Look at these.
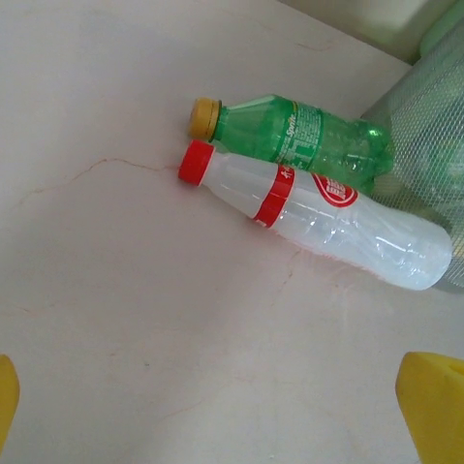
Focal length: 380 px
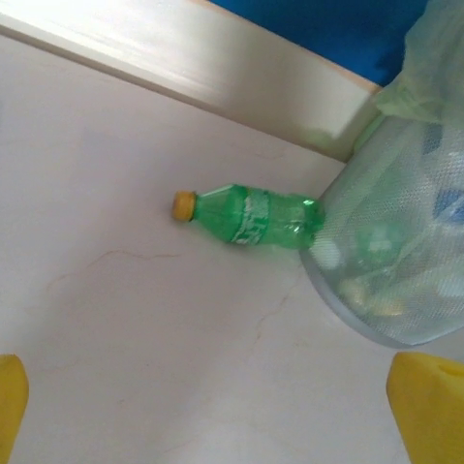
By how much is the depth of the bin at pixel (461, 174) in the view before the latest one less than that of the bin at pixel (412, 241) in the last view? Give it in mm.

67 mm

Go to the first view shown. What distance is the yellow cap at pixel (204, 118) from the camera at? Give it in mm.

279 mm

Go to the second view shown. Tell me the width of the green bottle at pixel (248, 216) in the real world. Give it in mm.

59 mm

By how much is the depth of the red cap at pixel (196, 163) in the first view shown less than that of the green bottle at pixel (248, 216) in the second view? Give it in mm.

118 mm

